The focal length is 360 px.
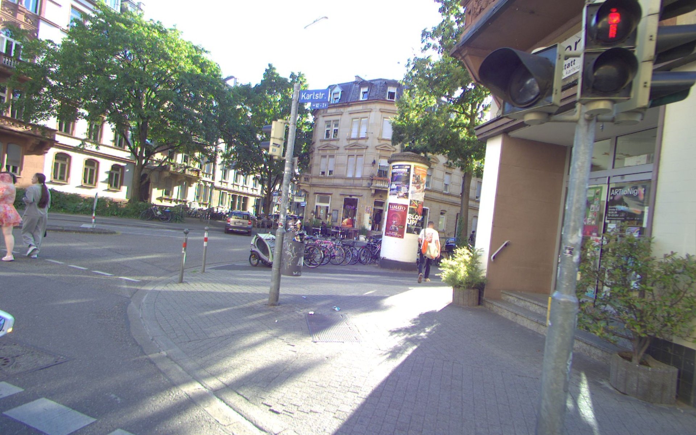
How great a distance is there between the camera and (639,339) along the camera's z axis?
3.42 metres

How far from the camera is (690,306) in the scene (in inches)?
127

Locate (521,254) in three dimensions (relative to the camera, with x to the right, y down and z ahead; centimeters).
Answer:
(325, 50, 676)

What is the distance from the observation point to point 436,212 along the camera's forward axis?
3652 centimetres

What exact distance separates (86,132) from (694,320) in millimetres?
38977

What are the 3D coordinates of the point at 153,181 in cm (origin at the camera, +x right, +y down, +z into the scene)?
(-2079, -472, 3796)

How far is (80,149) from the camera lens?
30.6 meters

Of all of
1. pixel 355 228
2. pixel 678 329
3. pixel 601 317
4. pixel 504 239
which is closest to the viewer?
pixel 678 329

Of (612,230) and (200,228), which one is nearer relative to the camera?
(612,230)

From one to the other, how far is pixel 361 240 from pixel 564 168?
25531 millimetres

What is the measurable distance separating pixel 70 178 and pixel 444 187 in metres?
34.2

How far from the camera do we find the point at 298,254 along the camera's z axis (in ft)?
18.3

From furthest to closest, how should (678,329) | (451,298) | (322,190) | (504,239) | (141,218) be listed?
(322,190) > (141,218) > (451,298) > (504,239) > (678,329)

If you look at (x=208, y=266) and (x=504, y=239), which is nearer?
(x=504, y=239)

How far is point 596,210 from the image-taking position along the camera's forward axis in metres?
6.13

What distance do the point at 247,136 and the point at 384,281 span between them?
78.1 feet

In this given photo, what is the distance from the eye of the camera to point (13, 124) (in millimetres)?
25260

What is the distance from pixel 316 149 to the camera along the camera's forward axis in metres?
36.7

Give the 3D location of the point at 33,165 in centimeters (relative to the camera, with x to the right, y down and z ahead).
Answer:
(-2423, -455, 2743)

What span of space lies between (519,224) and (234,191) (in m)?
48.9

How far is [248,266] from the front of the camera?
10618mm

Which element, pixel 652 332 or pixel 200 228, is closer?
pixel 652 332

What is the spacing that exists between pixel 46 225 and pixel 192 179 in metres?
37.8
